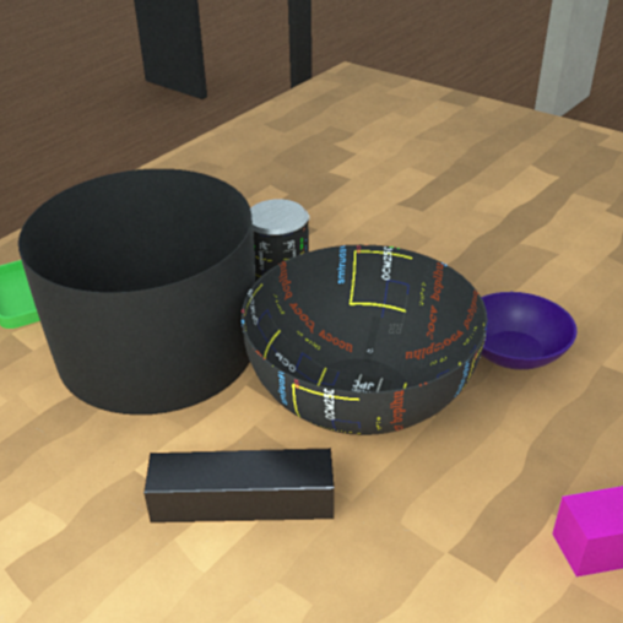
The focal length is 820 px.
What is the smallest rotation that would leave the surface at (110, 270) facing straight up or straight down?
Approximately 87°

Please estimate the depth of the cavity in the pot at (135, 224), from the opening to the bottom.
Approximately 15.3 centimeters

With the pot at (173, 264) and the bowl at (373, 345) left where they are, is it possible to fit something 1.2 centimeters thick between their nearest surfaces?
No

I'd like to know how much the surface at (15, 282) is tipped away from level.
Approximately 0°

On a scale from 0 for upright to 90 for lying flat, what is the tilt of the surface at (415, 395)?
Approximately 2°

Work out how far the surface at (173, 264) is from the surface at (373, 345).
Approximately 27.3 centimeters

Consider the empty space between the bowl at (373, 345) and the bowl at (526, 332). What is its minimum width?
Approximately 2.2 centimeters

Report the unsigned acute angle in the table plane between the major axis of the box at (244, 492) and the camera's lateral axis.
Approximately 2°

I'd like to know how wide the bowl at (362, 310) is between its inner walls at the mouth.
Approximately 22.8 centimeters

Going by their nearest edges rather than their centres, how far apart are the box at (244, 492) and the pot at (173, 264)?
Approximately 9.2 centimeters

